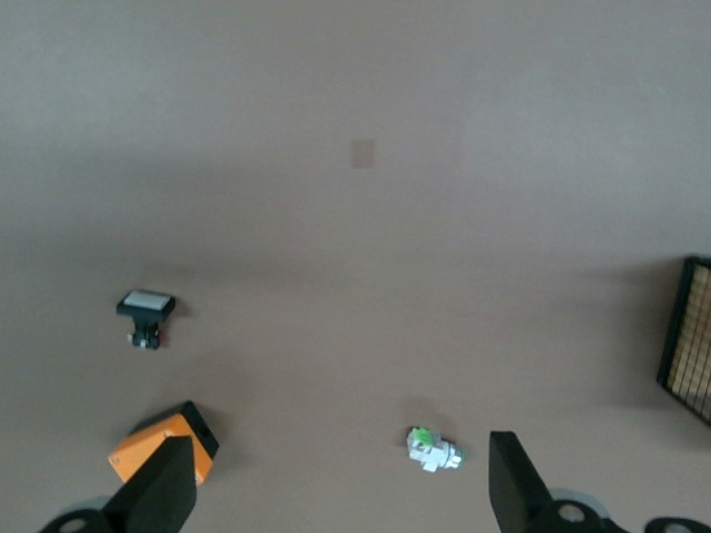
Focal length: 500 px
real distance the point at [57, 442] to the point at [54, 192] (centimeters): 29.9
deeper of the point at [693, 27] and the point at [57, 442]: point at [57, 442]
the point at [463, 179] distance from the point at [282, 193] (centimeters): 18.9
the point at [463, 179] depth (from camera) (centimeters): 51.7
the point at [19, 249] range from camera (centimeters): 54.8
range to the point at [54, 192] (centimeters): 53.2
